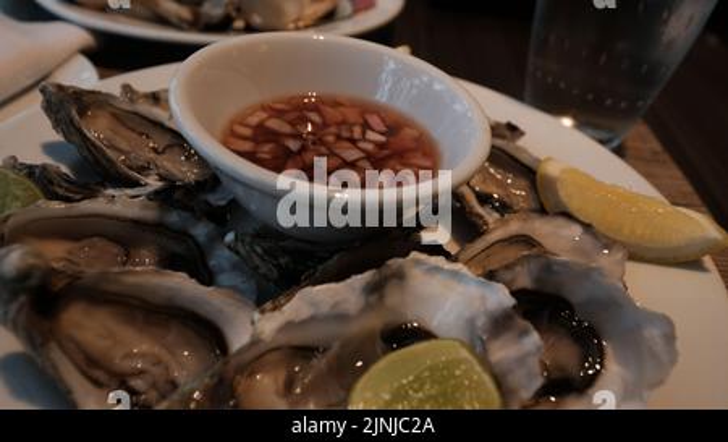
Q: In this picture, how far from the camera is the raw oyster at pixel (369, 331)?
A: 258 mm
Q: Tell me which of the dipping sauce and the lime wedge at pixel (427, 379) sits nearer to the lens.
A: the lime wedge
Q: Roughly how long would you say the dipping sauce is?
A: 62 mm
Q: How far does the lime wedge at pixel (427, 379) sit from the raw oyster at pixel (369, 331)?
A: 24 mm
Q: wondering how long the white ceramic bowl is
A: 95 mm
